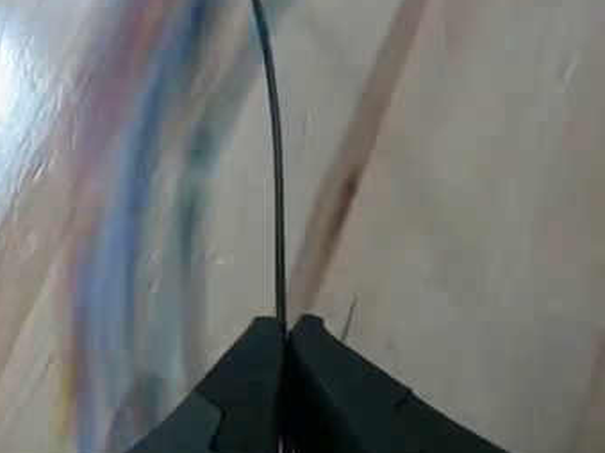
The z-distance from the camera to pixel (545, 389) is 13.3 cm.
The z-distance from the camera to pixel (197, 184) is 17.6 cm.
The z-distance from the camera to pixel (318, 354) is 8.8 cm.
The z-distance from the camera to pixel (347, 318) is 14.9 cm.
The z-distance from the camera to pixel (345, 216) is 16.0 cm.
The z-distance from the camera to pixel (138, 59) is 20.3 cm.
